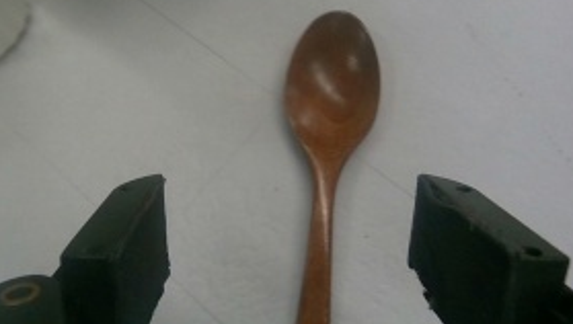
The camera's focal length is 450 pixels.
What distance separates the point at <432, 201> from the camera, in millimetres?
I'd estimate 92 mm.
Distance of the point at <409, 300> relative to the point at <424, 105>, in millimetres?
It comes to 87 mm.
Which lies at a shorter distance from the camera: the point at <409, 300> or the point at <124, 76>?
The point at <409, 300> is nearer the lens.
How far from the camera would you say the point at <216, 78> is, in millimetres?
I'd estimate 214 mm.
Of the point at <493, 109> and the point at <495, 232>, which sits deeper in the scene?
The point at <493, 109>, by depth.
